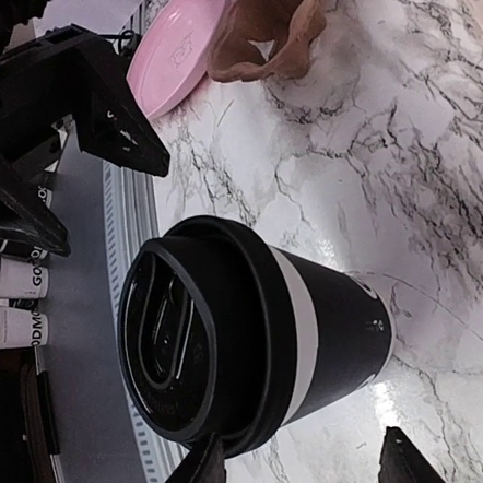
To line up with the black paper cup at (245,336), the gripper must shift left.
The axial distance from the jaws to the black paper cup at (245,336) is 22 mm.
